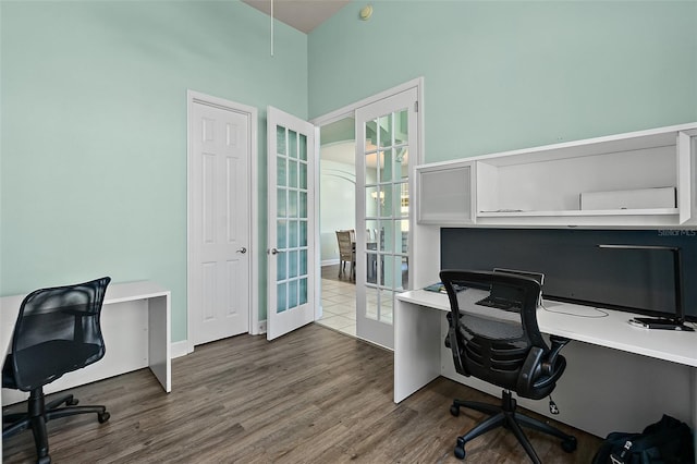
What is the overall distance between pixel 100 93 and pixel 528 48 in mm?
3228

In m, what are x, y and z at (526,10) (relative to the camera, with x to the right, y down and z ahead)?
(1.21, -1.50, 2.20)

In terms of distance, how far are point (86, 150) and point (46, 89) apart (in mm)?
464

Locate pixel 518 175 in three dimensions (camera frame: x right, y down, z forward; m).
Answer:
(1.16, -0.38, 2.20)

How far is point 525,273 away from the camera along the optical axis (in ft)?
6.54

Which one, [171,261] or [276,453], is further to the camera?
[171,261]

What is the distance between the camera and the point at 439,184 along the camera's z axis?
235cm

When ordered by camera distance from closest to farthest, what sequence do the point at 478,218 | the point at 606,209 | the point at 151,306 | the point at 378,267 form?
the point at 606,209, the point at 478,218, the point at 151,306, the point at 378,267

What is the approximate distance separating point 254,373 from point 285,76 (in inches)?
127

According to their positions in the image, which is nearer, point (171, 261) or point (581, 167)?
point (581, 167)

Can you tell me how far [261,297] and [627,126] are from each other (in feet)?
11.1

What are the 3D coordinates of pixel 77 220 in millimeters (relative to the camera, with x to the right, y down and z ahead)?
(-2093, -88, 2502)

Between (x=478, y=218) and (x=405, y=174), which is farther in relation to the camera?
(x=405, y=174)

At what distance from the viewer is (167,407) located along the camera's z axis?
215 centimetres

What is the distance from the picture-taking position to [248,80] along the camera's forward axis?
11.5 ft

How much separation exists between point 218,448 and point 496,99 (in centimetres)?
286

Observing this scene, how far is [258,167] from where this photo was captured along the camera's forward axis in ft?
11.7

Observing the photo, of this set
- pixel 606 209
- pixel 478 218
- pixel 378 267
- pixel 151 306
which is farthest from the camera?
pixel 378 267

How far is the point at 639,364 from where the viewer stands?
1.74m

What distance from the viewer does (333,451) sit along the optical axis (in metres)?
1.75

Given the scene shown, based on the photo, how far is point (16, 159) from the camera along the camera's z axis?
2.26 meters

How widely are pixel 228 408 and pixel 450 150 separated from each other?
8.18ft

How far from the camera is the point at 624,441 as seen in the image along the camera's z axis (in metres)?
1.48
